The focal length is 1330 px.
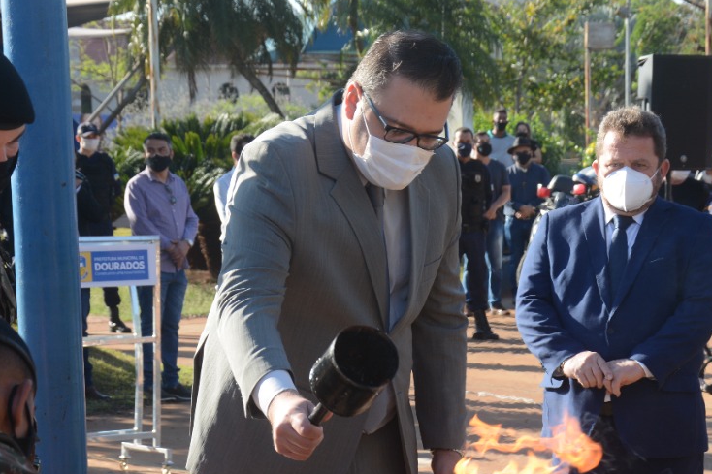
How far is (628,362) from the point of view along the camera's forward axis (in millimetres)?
4581

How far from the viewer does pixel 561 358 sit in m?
4.74

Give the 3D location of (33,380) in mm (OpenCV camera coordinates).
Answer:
(-574, 256, 2371)

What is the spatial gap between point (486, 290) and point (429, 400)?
39.6ft

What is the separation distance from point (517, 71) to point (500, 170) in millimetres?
24532

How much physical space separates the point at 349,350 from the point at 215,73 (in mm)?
53806

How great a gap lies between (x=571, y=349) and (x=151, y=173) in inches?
326

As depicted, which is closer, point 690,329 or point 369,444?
point 369,444

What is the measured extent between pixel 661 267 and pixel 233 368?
6.59ft

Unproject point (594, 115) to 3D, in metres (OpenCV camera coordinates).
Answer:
(8.91, -4.53, 49.59)

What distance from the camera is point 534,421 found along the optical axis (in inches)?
412

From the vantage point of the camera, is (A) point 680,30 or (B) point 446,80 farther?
(A) point 680,30

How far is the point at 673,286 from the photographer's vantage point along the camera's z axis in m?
4.74

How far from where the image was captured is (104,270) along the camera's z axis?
8.93m

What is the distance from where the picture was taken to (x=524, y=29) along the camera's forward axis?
40353 mm

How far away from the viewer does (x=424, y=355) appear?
3868 mm

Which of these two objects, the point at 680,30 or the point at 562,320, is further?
the point at 680,30

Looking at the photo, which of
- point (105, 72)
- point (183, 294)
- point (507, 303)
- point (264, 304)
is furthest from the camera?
point (105, 72)

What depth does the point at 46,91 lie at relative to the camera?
12.2 ft

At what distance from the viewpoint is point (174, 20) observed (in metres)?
44.1

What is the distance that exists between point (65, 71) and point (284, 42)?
138ft

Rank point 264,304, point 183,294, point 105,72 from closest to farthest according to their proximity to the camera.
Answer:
point 264,304 → point 183,294 → point 105,72

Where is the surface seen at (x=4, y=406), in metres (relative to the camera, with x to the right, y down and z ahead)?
(-0.61, 0.30, 2.31)
